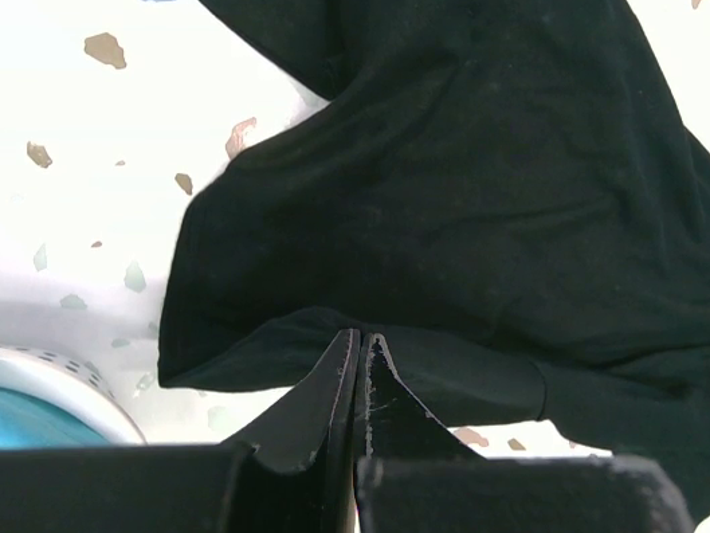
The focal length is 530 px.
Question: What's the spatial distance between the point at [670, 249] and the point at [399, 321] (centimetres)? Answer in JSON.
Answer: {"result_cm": 20.9}

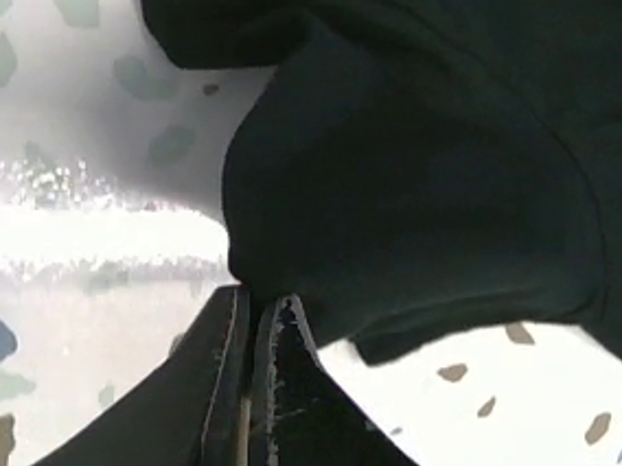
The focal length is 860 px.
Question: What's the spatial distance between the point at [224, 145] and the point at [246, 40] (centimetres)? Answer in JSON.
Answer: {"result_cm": 3.3}

